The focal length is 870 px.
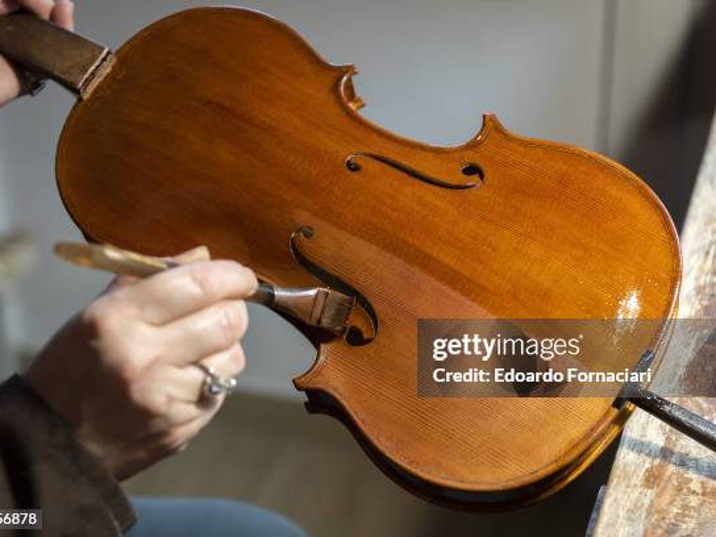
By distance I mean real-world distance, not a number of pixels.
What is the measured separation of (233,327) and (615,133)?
3.54ft

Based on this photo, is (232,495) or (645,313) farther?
(232,495)

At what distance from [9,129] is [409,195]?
43.8 inches

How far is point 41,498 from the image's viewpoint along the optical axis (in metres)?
0.46

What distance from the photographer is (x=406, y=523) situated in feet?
4.74

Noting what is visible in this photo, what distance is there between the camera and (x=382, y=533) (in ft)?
4.72

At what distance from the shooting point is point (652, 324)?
22.1 inches

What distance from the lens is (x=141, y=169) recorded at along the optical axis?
27.5 inches

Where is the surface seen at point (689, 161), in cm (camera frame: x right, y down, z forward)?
(54, -18, 143)

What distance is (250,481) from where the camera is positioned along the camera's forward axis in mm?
1568

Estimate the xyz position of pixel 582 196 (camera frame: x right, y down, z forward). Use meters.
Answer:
(0.16, -0.05, 0.63)

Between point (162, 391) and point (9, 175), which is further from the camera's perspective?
point (9, 175)

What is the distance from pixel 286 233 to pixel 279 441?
1.06m

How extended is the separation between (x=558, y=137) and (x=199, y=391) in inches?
41.6

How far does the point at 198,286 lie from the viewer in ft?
1.49

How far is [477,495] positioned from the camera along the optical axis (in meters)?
0.55

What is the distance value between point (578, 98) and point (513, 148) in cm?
77

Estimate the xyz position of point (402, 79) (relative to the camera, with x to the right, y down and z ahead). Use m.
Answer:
(0.07, -0.30, 1.37)

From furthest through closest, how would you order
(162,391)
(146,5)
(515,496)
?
(146,5), (515,496), (162,391)

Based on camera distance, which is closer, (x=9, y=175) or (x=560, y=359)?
(x=560, y=359)

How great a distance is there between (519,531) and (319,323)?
3.06 feet

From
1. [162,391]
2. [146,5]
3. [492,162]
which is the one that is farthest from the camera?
[146,5]

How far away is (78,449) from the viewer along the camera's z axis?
1.51 feet
